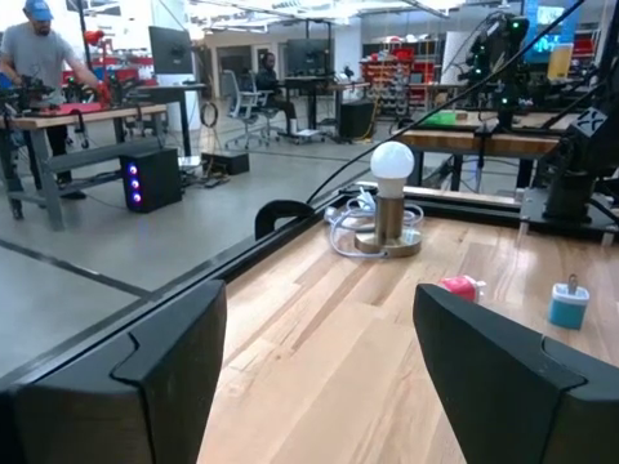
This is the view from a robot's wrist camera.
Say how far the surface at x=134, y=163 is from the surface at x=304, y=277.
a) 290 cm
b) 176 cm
a) 290 cm
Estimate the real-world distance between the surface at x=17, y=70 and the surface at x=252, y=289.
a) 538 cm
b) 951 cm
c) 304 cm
c) 304 cm
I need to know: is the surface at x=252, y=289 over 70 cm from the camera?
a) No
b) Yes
a) No
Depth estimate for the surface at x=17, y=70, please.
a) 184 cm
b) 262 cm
b) 262 cm
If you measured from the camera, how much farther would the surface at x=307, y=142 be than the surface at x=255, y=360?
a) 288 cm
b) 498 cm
b) 498 cm
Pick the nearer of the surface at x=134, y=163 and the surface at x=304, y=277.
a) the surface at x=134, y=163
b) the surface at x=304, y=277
b) the surface at x=304, y=277
